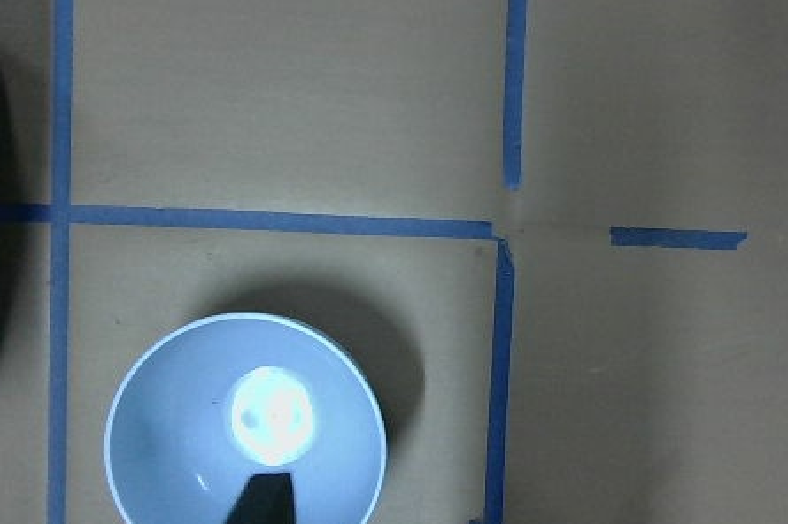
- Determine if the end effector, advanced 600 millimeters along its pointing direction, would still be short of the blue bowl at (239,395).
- No.
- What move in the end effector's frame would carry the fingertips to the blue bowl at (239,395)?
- 147 millimeters left, 87 millimeters down, 280 millimeters forward.
